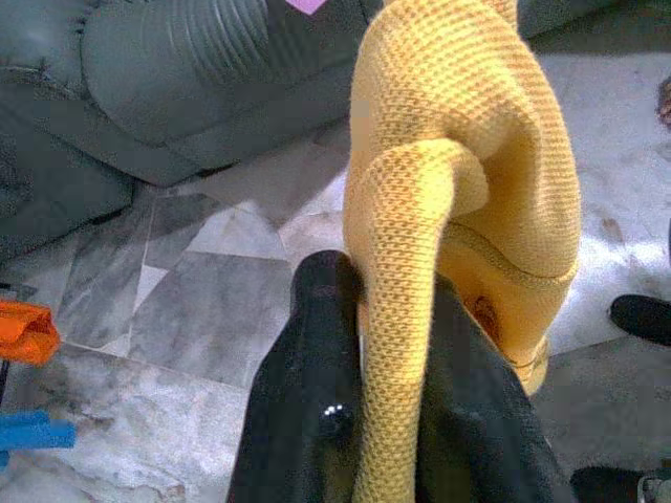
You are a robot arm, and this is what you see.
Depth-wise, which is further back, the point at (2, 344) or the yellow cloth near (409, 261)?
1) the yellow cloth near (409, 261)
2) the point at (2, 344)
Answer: 2
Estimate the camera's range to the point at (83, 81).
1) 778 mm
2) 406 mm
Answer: 1
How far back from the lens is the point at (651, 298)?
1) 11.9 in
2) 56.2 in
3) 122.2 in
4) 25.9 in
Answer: 4
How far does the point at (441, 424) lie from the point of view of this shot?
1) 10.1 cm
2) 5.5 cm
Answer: 2
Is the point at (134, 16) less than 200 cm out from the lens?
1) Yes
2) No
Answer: 1
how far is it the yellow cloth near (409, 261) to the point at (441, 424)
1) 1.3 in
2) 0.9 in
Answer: 2
